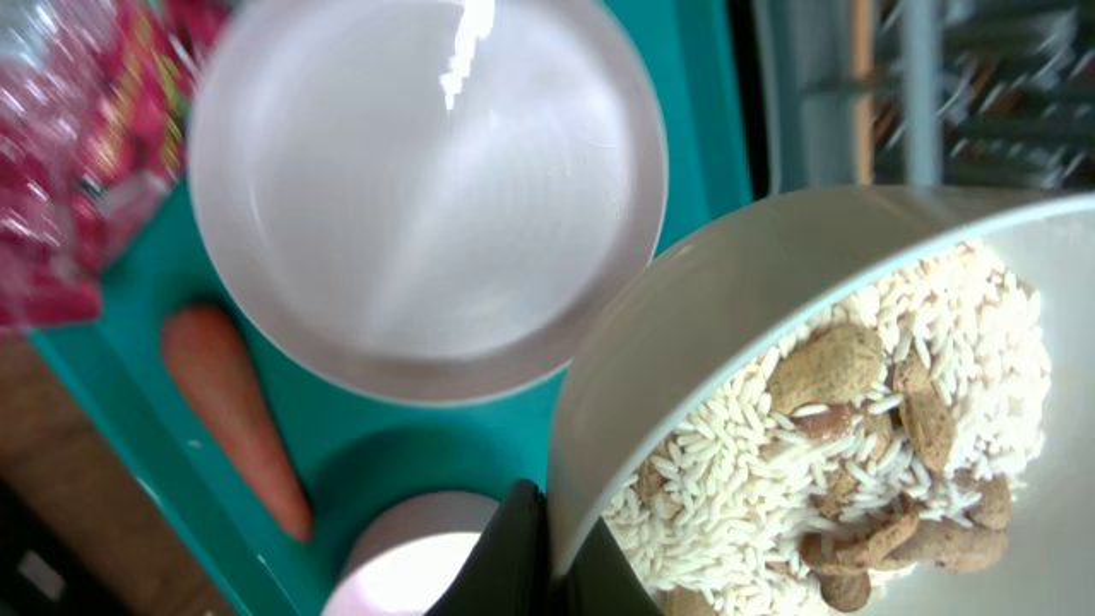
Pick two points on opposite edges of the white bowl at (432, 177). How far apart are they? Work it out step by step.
Real span ~ 18.9 cm
Edge pixels: (194, 202), (664, 202)
Apparent span = 664 - 194 = 470 px
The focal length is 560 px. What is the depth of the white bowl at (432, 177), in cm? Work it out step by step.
Distance from the camera = focal length * real span / apparent span = 560 * 18.9 / 470 = 22.5 cm
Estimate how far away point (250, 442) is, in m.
0.247
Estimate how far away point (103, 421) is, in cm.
23.4
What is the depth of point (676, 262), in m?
0.100
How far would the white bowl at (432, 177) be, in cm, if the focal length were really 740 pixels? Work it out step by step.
Distance from the camera = focal length * real span / apparent span = 740 * 18.9 / 470 = 29.8 cm
